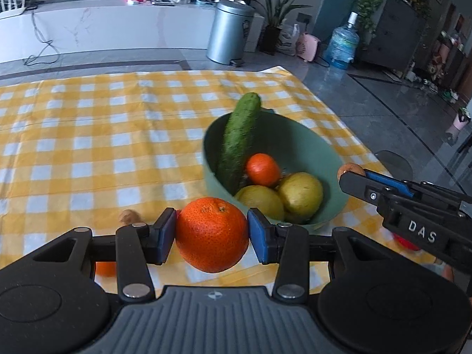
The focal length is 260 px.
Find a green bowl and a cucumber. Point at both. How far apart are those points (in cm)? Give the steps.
Green bowl: at (292, 144), depth ~ 39.7 cm
Cucumber: at (237, 136), depth ~ 32.7 cm
Offset in the image plane ~ 9.3 cm
Depth offset = 39.7 - 32.7 = 7.0 cm
Distance = sqrt(offset in the image plane**2 + depth offset**2) = sqrt(9.3**2 + 7.0**2) = 11.6 cm
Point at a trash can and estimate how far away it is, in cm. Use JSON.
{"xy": [233, 17], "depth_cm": 146.2}
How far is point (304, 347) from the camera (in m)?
0.041
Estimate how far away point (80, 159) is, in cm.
34.9
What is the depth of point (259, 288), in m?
0.061
